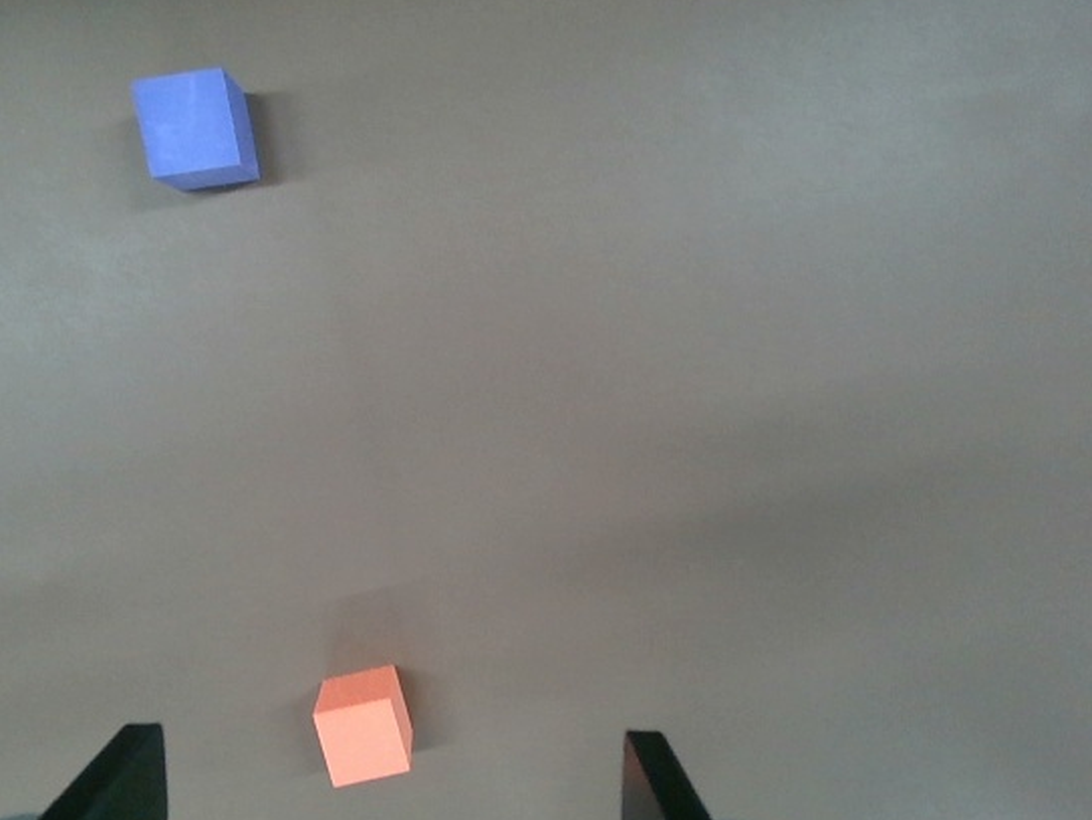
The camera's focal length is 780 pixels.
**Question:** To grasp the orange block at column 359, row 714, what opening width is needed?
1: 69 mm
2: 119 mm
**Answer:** 1

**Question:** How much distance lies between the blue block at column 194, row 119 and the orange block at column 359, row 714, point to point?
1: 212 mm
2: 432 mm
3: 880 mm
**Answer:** 2

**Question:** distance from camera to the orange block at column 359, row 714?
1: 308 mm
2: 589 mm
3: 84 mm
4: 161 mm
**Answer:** 2

